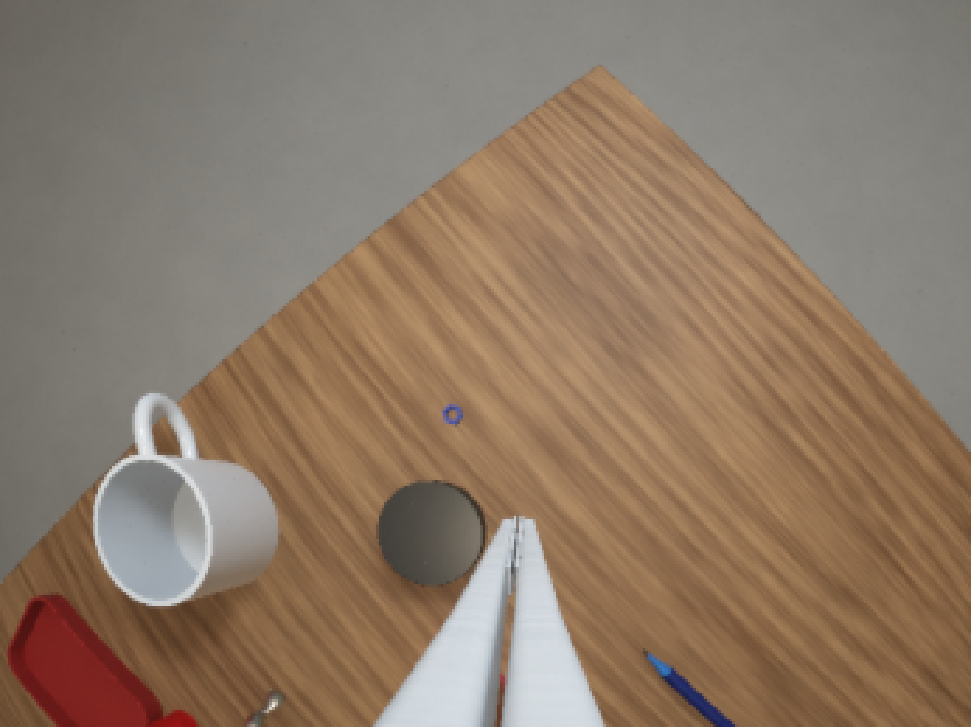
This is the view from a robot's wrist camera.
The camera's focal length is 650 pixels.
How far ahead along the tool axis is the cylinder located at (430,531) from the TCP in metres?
About 0.150 m, forward only.
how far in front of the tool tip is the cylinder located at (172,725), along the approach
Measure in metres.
0.088 m or so.
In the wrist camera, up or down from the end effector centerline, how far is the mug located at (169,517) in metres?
Nudge it 0.104 m down.
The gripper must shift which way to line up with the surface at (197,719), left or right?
Left!
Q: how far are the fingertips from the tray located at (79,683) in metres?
0.391 m away.
